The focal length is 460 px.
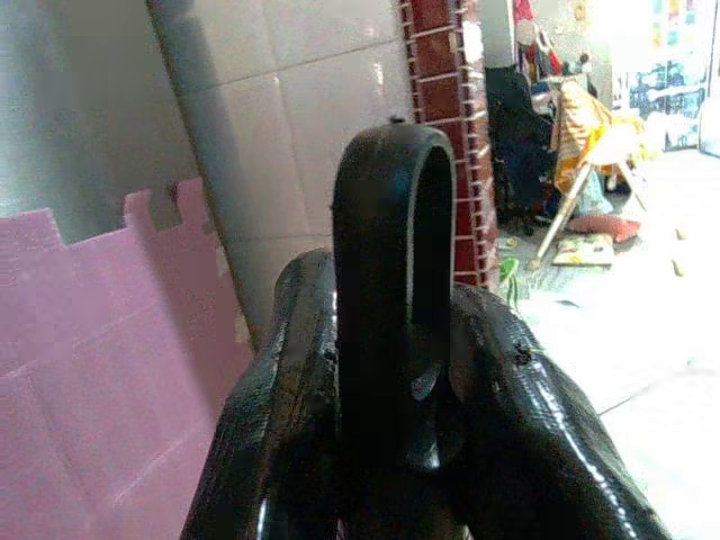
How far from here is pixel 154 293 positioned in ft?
1.71

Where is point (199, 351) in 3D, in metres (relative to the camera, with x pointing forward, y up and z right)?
(0.575, -0.103, -0.204)

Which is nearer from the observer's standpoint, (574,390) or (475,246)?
(574,390)

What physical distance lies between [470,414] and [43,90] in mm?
523

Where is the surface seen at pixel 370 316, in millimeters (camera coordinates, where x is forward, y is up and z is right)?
(62, -6, 1)

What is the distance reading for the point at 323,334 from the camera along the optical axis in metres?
0.07

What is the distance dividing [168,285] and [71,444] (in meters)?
0.19

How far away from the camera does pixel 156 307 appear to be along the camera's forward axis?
0.52 metres

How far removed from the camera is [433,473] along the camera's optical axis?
6.6 cm

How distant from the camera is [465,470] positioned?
66 millimetres

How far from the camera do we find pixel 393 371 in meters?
0.06

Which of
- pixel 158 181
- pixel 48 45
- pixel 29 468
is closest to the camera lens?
pixel 29 468

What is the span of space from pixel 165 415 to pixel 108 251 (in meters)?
0.19

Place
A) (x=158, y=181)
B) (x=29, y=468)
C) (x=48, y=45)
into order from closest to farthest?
(x=29, y=468) < (x=48, y=45) < (x=158, y=181)

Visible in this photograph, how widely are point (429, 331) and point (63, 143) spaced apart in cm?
50.0

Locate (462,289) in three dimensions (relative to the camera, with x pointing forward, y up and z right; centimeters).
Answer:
(7.6, -0.3, 1.6)

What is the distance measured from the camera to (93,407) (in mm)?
436

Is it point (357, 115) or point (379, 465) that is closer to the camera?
point (379, 465)

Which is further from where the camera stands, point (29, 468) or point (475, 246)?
point (475, 246)

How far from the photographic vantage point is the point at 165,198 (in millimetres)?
559

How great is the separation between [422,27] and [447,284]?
21.17 inches

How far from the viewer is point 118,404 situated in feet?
1.51

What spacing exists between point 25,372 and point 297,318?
427mm
